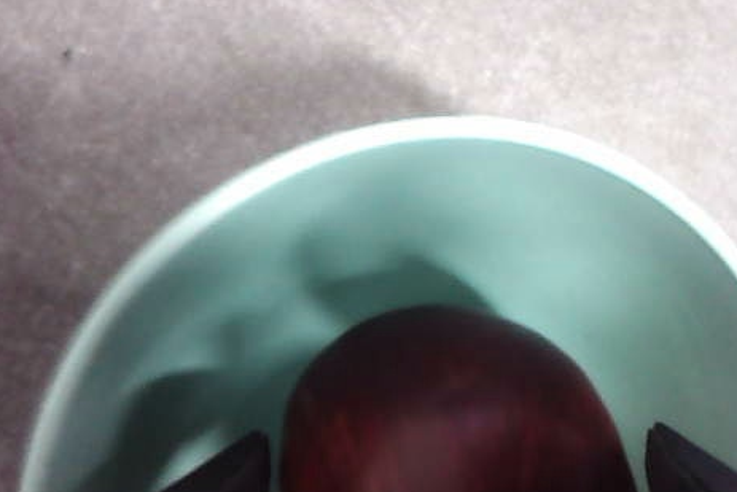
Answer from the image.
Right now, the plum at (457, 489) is 3.1 centimeters from the gripper tips.
